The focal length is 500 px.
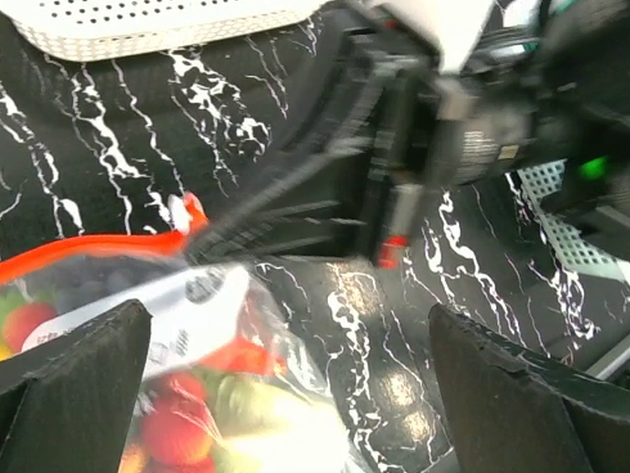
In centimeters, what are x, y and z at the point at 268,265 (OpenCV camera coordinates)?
(-4.4, 2.7, 47.1)

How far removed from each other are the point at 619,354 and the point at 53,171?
2.256 ft

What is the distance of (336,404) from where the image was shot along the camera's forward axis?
47.3 cm

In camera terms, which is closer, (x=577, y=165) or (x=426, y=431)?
(x=577, y=165)

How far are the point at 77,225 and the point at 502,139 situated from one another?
335 mm

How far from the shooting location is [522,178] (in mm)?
623

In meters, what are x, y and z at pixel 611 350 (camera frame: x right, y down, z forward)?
(0.381, 0.147, 0.651)

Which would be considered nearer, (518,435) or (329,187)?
(518,435)

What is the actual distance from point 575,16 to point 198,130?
34.1cm

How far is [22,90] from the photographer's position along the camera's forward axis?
408mm

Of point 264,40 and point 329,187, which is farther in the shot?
point 264,40

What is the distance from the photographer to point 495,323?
1.884 feet

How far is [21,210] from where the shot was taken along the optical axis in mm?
391

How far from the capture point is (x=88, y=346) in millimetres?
102

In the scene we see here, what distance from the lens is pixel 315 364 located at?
472 mm

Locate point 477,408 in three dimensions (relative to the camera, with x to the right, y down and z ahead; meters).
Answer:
(0.035, 0.037, 0.109)

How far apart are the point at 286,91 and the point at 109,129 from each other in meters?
0.179

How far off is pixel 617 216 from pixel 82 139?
394 millimetres

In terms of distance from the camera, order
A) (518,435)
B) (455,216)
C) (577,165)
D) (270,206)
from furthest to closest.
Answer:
(455,216), (577,165), (270,206), (518,435)

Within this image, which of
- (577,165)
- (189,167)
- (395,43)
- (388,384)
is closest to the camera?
(395,43)

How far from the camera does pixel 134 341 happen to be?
0.131 meters

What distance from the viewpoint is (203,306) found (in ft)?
0.787

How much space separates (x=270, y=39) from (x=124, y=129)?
0.602 feet
